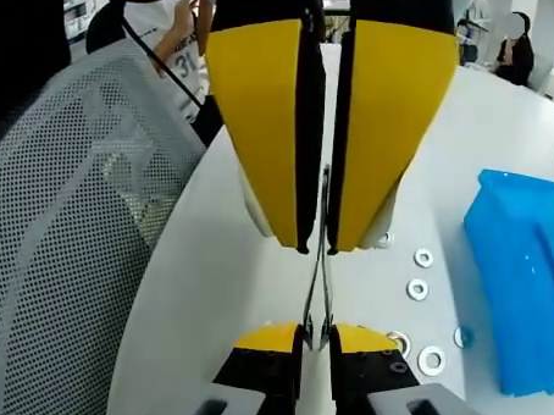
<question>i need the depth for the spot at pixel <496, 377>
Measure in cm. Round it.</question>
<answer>roughly 9cm</answer>
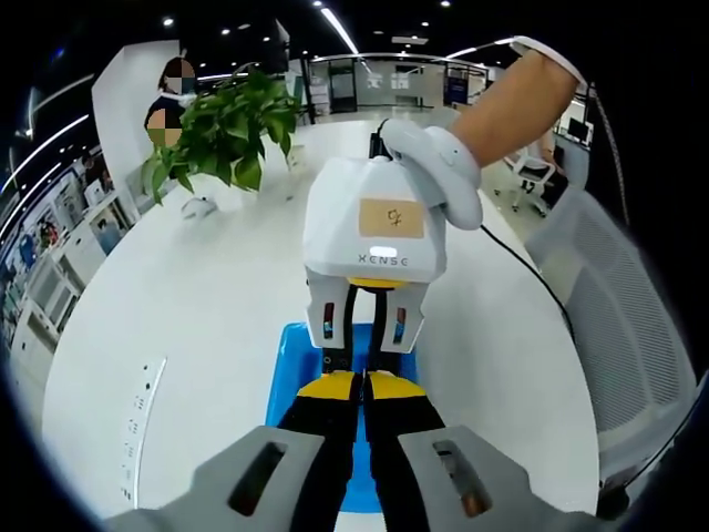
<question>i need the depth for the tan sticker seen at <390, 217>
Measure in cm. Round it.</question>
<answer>roughly 9cm</answer>
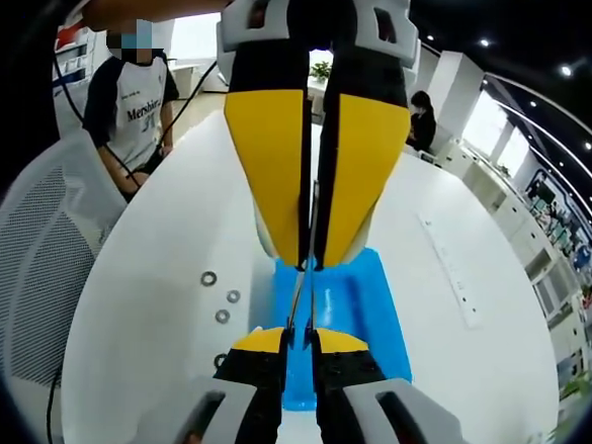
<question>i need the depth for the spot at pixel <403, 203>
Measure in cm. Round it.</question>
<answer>roughly 46cm</answer>
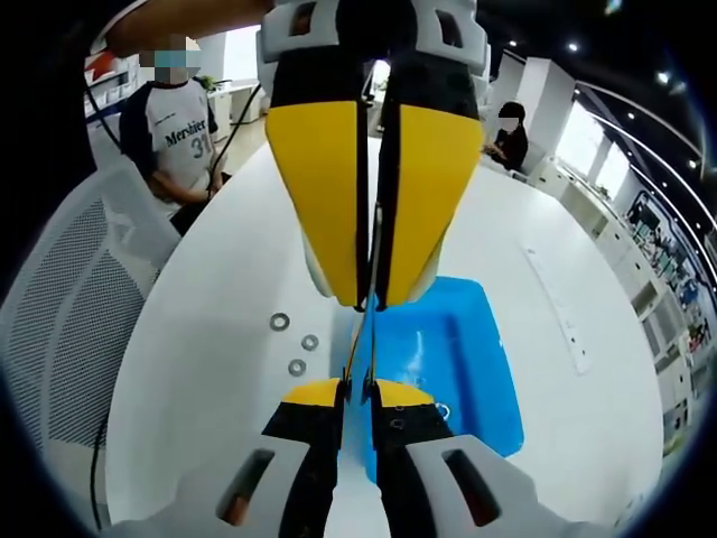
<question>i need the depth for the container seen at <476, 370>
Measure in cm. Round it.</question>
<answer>roughly 19cm</answer>
